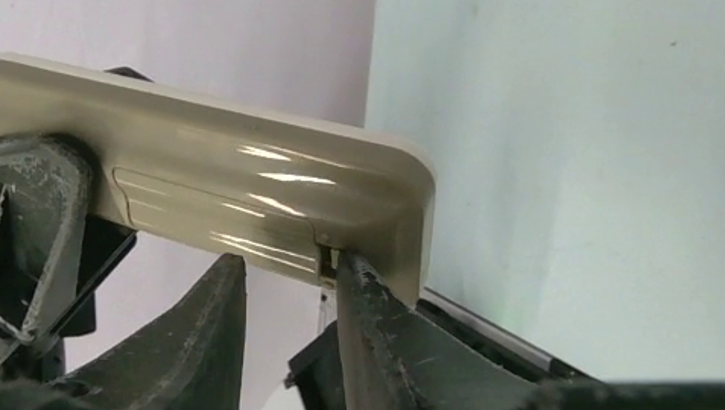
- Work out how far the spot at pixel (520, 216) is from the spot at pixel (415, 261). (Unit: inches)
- 13.7 inches
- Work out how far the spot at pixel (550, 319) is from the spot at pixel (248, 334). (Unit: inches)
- 16.0 inches
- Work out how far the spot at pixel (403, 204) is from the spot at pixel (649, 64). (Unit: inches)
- 11.9 inches
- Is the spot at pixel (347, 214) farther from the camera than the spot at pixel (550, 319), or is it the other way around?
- The spot at pixel (550, 319)
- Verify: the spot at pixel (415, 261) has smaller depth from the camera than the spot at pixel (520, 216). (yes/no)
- Yes
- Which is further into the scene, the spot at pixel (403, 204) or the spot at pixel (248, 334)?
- The spot at pixel (248, 334)
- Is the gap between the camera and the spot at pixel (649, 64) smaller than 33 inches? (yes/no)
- Yes
